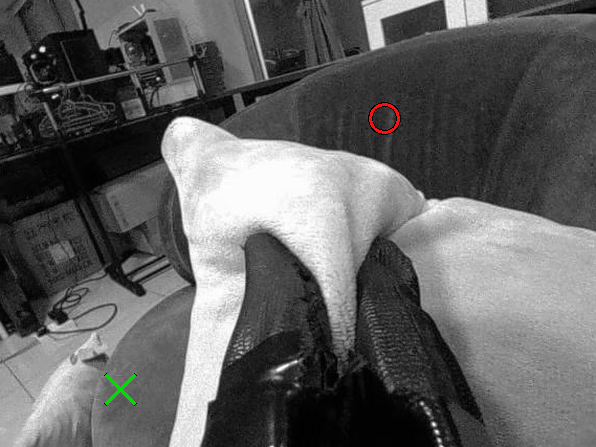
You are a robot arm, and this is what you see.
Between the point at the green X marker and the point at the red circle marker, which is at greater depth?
point at the red circle marker
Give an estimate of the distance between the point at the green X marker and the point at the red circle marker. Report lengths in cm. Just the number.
56.5
